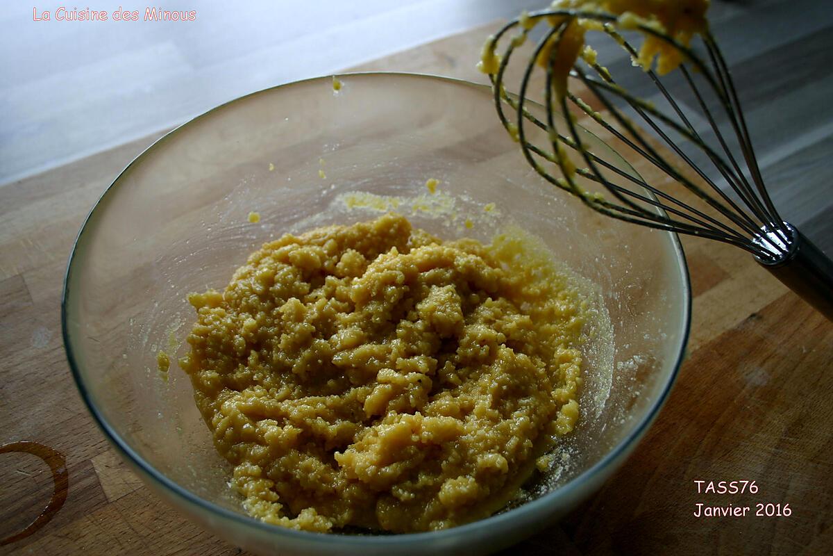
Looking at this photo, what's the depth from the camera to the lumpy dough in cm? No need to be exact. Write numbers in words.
forty centimetres
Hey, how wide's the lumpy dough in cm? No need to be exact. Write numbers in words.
thirteen centimetres
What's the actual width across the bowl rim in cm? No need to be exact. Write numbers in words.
twenty centimetres
